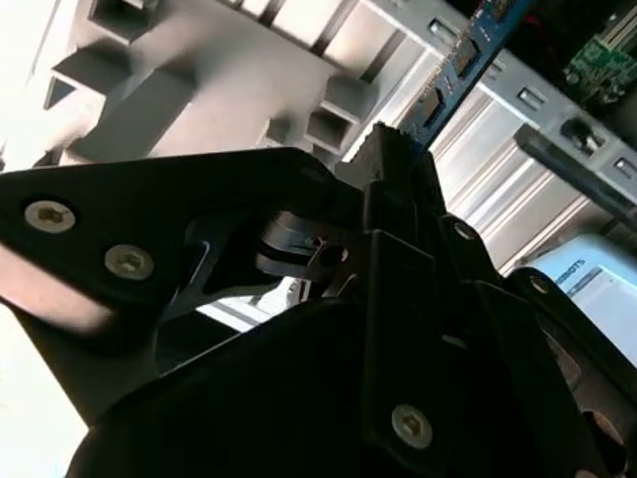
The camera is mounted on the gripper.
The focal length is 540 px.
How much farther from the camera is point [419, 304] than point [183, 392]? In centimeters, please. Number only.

2.2

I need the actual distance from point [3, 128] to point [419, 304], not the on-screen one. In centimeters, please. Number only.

43.4

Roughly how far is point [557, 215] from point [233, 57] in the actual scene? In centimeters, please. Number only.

28.1

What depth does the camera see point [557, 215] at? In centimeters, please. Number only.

42.7

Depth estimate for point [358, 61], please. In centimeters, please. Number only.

36.5

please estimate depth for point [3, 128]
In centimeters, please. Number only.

42.4

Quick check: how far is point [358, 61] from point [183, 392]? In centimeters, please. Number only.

33.3

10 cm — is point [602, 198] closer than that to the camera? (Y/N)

N

